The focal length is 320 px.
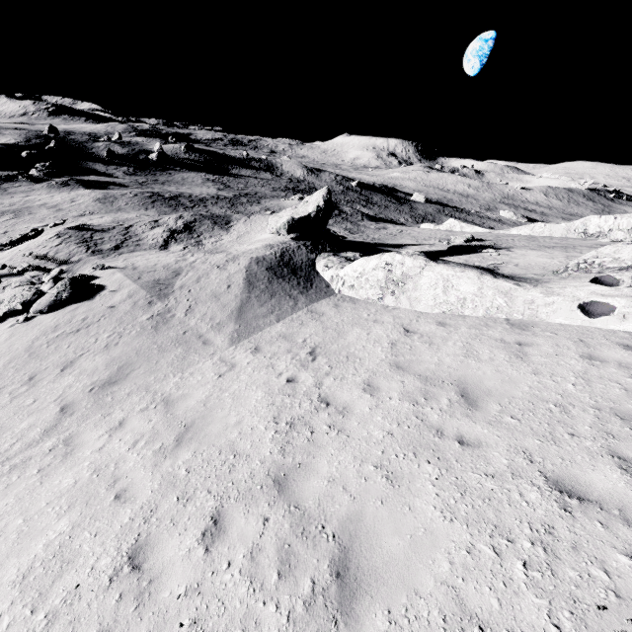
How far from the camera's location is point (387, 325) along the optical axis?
10562mm

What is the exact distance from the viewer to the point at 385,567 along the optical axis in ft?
12.5

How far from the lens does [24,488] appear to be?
20.0 ft

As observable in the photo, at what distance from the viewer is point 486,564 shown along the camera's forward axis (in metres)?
3.66

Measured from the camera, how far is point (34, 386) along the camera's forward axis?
930 centimetres

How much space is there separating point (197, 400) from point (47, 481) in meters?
3.08

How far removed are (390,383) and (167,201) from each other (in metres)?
45.0

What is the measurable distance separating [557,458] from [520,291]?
21.6 feet

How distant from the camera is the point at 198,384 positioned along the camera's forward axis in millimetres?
8734

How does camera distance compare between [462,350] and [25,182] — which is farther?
[25,182]

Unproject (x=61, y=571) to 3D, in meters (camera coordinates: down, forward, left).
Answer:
(3.58, 4.44, 3.57)

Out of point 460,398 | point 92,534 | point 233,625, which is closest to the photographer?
point 233,625

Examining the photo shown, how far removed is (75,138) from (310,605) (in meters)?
108

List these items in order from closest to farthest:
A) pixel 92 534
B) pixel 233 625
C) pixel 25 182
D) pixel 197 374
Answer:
pixel 233 625, pixel 92 534, pixel 197 374, pixel 25 182

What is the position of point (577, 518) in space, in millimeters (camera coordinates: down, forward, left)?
(2530, 3939, -3256)

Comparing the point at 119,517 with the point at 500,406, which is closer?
the point at 119,517

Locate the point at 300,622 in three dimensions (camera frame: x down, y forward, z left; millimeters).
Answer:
(3354, 3457, 167)

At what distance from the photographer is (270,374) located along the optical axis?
866 cm

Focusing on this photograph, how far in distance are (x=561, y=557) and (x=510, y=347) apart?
17.5 ft

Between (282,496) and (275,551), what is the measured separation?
835 mm

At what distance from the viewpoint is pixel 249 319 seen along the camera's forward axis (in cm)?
1199

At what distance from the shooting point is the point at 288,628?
3.43 meters
